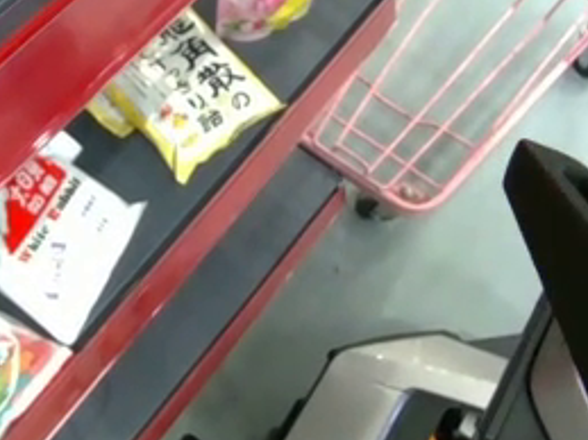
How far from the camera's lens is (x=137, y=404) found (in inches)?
38.95

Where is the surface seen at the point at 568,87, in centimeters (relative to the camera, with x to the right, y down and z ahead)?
(49.6, -24.7, 146.7)

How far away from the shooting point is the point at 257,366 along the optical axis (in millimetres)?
1138

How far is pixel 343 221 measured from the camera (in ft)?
4.159

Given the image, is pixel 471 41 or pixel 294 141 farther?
pixel 471 41

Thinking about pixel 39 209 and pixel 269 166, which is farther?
pixel 269 166

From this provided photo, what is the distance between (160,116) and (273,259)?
48.9 centimetres

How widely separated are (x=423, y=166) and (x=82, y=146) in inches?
29.44

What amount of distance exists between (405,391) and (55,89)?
0.783 meters

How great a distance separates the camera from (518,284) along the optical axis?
131.9cm

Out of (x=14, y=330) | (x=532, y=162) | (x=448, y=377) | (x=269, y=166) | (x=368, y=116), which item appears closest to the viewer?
(x=532, y=162)

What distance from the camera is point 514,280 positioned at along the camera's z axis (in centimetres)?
132.0

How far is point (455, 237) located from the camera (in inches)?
51.81

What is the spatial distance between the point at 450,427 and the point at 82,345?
528 mm

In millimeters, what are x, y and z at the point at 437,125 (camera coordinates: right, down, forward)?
(237, -163, 1334)

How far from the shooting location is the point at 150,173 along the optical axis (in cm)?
67.1

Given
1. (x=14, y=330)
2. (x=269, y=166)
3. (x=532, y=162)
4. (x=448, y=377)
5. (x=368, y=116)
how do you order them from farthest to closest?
(x=368, y=116)
(x=448, y=377)
(x=269, y=166)
(x=14, y=330)
(x=532, y=162)

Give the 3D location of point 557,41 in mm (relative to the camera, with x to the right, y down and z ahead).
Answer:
(473, -329, 1452)

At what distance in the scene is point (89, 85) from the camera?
25.7 cm

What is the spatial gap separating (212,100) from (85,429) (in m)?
0.513

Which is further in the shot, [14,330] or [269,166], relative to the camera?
[269,166]

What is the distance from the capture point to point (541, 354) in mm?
373

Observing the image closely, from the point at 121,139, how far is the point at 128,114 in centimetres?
2.4
